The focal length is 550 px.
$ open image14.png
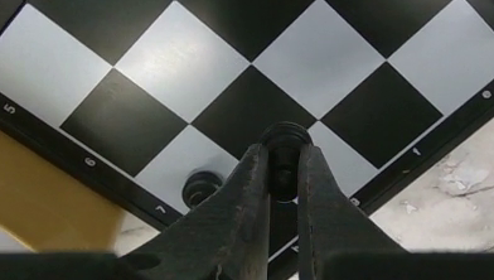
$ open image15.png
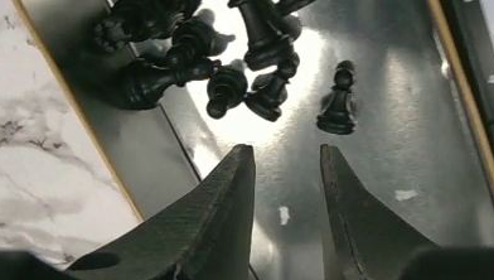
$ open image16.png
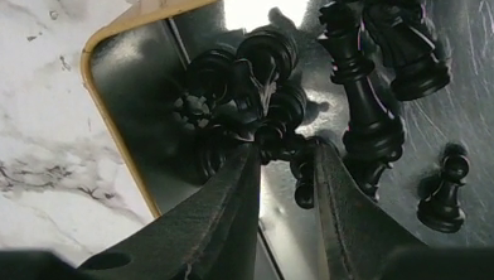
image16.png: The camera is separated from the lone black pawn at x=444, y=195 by 17.2 centimeters.
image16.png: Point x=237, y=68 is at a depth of 15.9 centimeters.
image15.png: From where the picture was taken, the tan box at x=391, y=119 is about 21.2 centimeters away.
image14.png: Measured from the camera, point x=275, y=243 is 22.1 centimeters away.
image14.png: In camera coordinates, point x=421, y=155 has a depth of 19.6 centimeters.
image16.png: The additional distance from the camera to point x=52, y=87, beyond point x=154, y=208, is 5.3 centimeters.
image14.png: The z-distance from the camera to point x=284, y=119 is 19.0 centimeters.
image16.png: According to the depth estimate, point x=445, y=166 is 17.1 centimeters from the camera.
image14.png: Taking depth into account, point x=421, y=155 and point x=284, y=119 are 5.3 centimeters apart.
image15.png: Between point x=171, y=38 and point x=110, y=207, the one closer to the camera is point x=171, y=38.
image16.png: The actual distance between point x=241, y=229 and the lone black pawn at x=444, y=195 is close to 8.9 centimeters.
